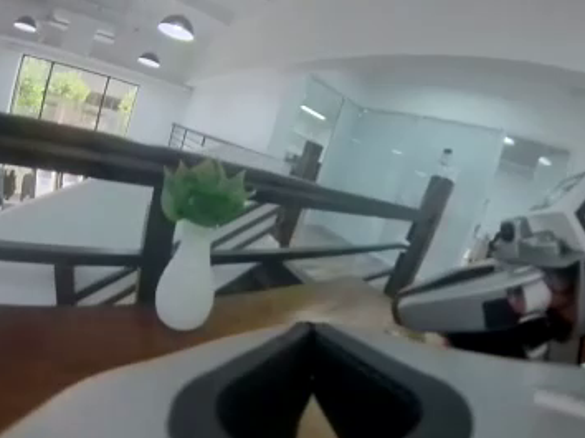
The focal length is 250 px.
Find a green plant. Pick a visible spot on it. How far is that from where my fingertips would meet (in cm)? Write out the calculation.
Where the fingertips would meet: at (321, 315), depth ≈ 11.0 cm
Green plant: at (199, 194), depth ≈ 34.6 cm
Forward = object depth - fingertip depth = 34.6 - 11.0 = 23.6 cm
Right of the fingertips ≈ -16.1 cm
Down from the fingertips ≈ -6.2 cm
Total distance = √(forward² + right² + down²) = √(23.6² + (-16.1)² + (-6.2)²) = 29.2 cm
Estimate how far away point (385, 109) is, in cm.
413.9
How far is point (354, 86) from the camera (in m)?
4.169
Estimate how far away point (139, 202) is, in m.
1.745
